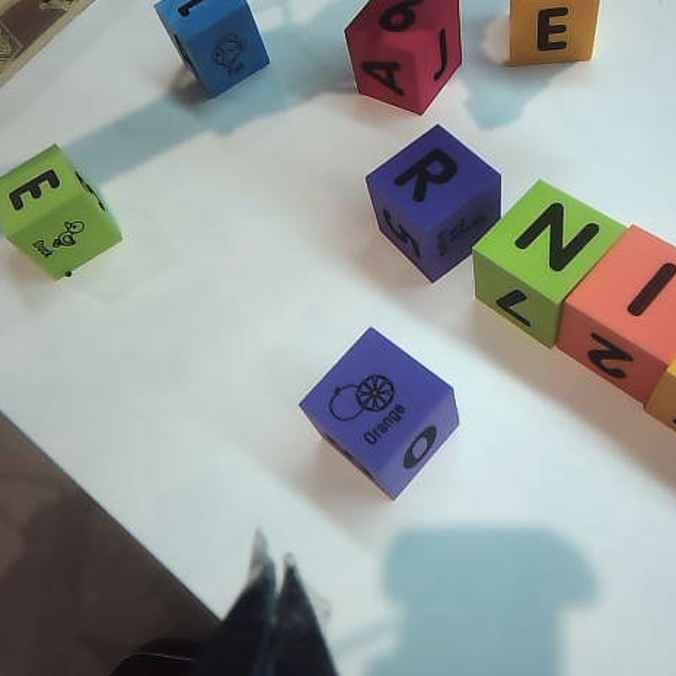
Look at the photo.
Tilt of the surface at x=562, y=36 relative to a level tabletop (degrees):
87
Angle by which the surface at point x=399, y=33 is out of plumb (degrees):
89
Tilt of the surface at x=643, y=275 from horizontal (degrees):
0
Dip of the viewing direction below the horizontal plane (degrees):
63
